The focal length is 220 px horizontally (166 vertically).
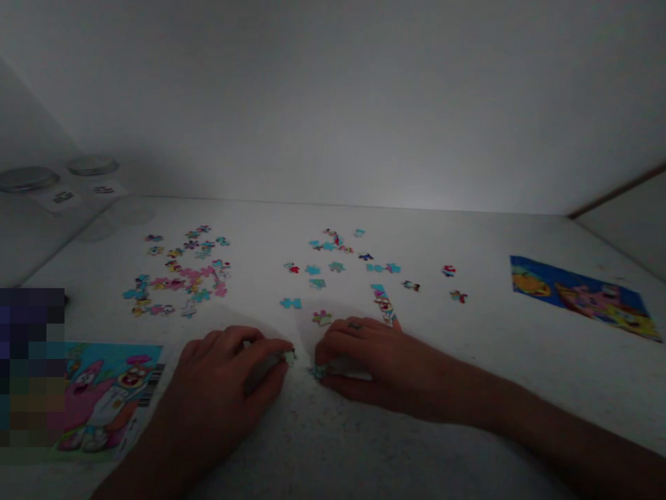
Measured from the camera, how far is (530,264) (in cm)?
40.5

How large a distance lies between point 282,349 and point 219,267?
16.0 cm

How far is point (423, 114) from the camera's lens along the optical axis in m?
0.406

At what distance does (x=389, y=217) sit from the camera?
1.368 ft

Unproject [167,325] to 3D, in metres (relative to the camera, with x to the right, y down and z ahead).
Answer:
(-0.182, 0.111, 0.210)

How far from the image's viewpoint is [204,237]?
1.014 feet

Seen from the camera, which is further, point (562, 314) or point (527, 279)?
point (527, 279)

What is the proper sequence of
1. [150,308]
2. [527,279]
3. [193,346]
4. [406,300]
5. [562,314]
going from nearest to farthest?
1. [193,346]
2. [150,308]
3. [406,300]
4. [562,314]
5. [527,279]

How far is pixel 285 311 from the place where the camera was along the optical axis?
0.254 metres

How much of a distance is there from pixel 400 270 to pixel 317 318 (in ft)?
0.516

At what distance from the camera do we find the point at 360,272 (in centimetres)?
32.3

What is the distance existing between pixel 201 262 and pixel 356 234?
253 mm

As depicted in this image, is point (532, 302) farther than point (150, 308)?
Yes

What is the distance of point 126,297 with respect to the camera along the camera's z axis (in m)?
0.218

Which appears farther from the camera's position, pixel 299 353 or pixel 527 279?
pixel 527 279

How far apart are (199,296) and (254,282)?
0.229 ft

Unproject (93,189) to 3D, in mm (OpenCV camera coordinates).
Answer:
(-302, -103, 222)

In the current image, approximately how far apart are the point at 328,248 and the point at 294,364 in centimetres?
20.6

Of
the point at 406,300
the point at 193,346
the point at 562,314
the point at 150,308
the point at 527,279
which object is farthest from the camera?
the point at 527,279

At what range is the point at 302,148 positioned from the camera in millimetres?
382

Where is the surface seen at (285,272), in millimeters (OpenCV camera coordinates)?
(-67, 41, 294)

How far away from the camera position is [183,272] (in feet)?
0.846

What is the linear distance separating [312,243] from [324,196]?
13.1 cm
